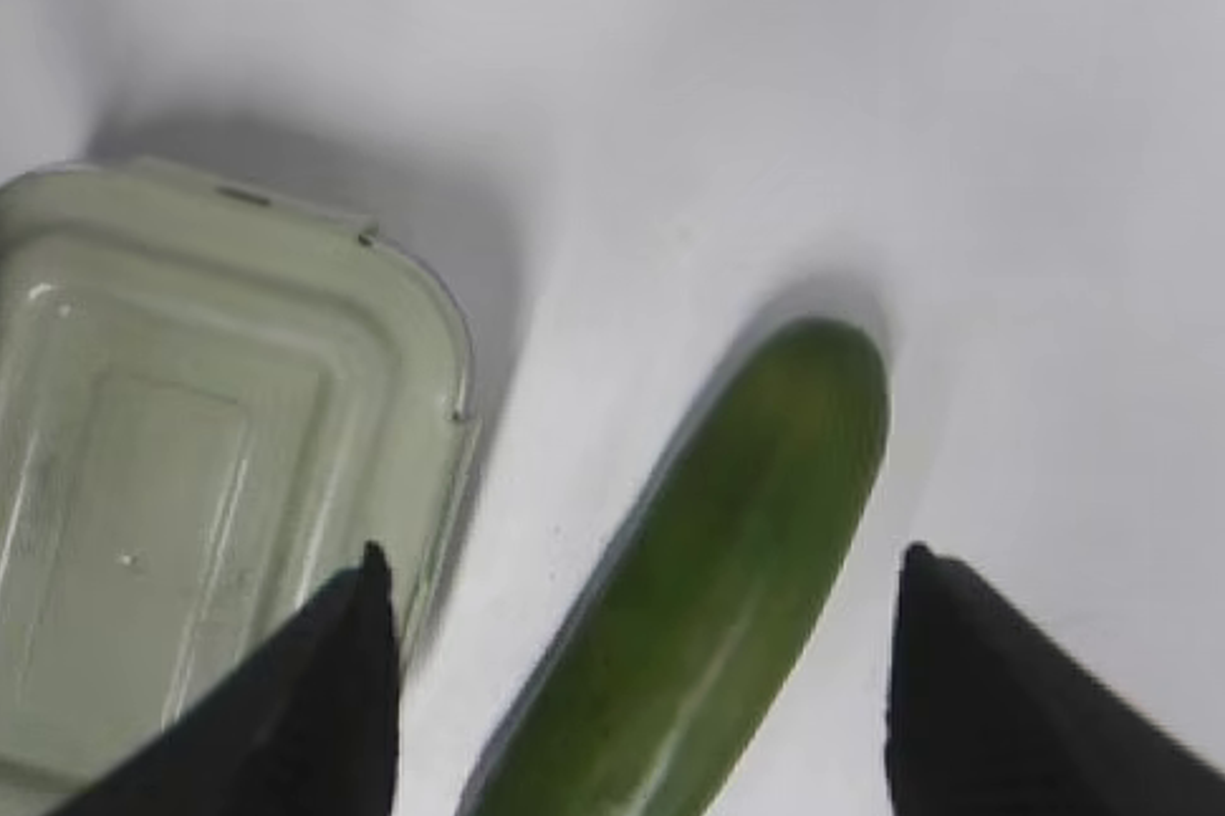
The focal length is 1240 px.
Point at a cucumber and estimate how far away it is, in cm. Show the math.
Pixel: (675, 660)
Endpoints: (576, 602), (763, 713)
Span in the image = sqrt((763 - 576)**2 + (713 - 602)**2) = 217 px
Actual span ~ 5.0 cm
Distance = focal length * actual span / span in the image = 1240 * 5.0 / 217 = 28.6 cm
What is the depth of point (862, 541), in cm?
29.7
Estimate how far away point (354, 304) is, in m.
0.237
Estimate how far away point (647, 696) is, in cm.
26.3
